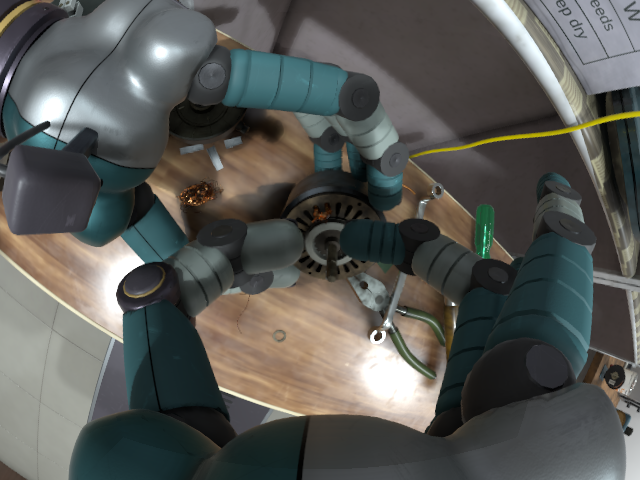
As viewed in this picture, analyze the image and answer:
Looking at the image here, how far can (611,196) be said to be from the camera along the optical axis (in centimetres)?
16.6

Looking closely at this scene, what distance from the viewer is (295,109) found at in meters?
0.140

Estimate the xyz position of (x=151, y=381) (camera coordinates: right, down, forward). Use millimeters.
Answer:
(-57, 48, 79)

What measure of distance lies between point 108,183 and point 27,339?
1.376 meters

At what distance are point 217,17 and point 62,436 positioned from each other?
5.739 feet

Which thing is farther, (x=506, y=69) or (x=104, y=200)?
(x=506, y=69)

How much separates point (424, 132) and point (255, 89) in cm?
85.4

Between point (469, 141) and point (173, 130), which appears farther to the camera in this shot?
point (469, 141)

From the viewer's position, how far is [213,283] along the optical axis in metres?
0.144

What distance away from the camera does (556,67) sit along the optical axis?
12.0cm

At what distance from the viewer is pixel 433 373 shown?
0.359 m

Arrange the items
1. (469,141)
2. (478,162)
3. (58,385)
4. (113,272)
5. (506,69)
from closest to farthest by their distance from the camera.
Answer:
(113,272)
(506,69)
(478,162)
(469,141)
(58,385)

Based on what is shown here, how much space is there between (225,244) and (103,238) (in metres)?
0.070

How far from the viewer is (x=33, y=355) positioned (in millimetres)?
743

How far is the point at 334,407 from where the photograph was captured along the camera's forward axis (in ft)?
1.081

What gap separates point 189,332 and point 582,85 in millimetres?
291

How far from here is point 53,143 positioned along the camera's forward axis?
0.253 ft

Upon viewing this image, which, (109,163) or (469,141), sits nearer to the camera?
(109,163)

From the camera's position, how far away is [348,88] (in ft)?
0.460

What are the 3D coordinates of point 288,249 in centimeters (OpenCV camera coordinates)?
(-1.8, 0.5, 16.5)

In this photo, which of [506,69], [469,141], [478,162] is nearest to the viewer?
[506,69]

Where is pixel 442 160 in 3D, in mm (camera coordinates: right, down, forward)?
(360, -234, 786)

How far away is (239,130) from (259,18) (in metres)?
0.416
